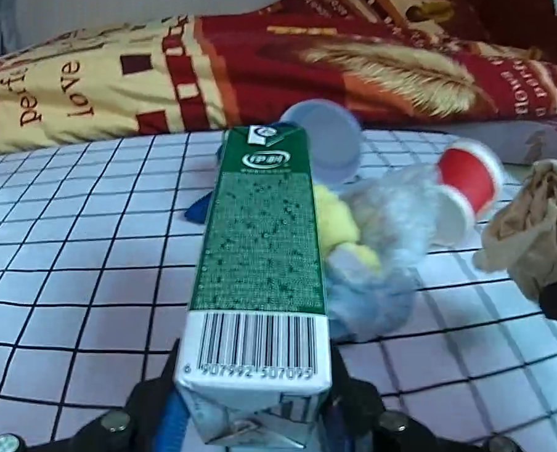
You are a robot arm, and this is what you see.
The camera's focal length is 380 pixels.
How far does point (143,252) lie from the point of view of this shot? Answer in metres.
It's 0.273 metres away.
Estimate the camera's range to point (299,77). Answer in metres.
It's 0.504 metres away.
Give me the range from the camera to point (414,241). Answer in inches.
Approximately 9.7 inches.
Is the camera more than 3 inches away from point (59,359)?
yes
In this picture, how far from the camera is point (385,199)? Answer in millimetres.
The depth is 241 millimetres.
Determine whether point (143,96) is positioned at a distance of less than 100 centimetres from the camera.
yes
